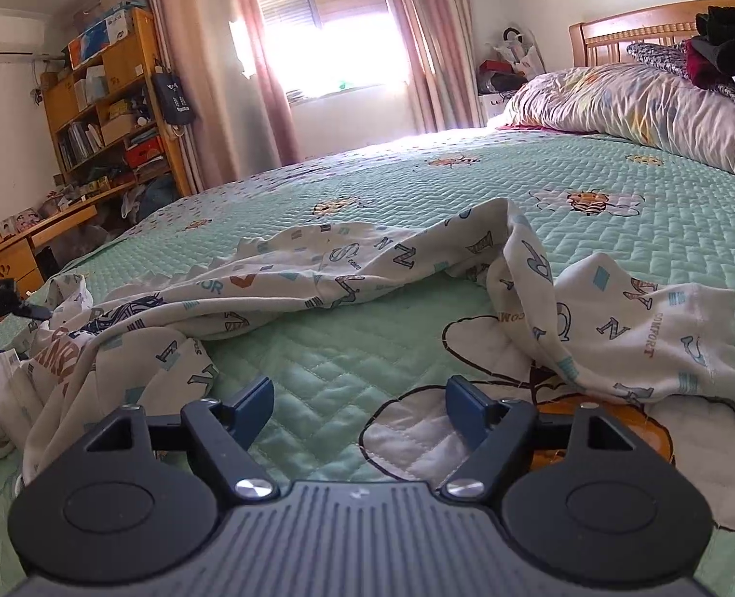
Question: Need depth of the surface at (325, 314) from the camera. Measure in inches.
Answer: 9.3

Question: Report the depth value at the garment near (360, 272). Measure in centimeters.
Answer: 24.2

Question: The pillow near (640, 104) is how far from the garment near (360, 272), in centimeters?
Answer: 82.1

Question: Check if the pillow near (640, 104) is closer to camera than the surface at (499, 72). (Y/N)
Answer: Y

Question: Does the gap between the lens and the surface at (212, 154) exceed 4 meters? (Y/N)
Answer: N

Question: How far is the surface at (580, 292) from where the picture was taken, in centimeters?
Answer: 16.4

